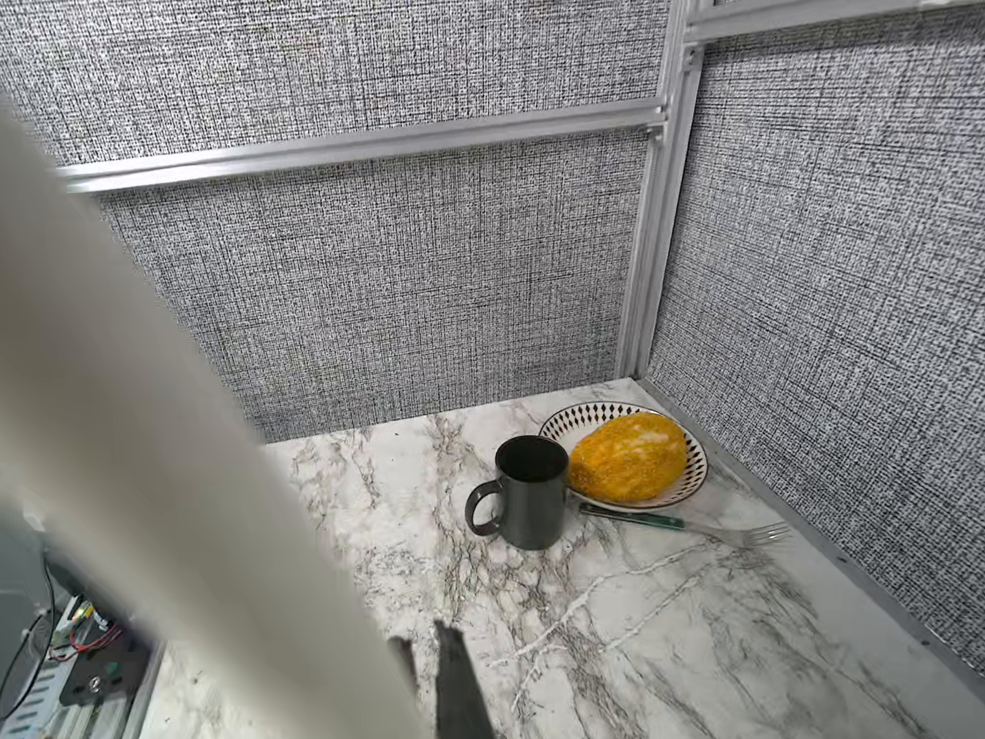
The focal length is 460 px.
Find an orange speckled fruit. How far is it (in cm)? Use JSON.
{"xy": [628, 461], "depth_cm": 55.1}
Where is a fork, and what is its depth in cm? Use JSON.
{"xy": [761, 536], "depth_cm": 52.7}
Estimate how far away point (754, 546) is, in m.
0.517
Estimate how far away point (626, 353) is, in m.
0.850
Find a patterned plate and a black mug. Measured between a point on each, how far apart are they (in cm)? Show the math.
Patterned plate: pixel (573, 424), depth: about 69.3 cm
Black mug: pixel (532, 458), depth: about 54.9 cm
Offset across the image: about 10.0 cm
Depth offset = 69.3 - 54.9 = 14.4 cm
Total distance = sqrt(offset across the image^2 + depth offset^2) = sqrt(10.0^2 + 14.4^2) = 17.5 cm
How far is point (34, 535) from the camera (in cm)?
62.0
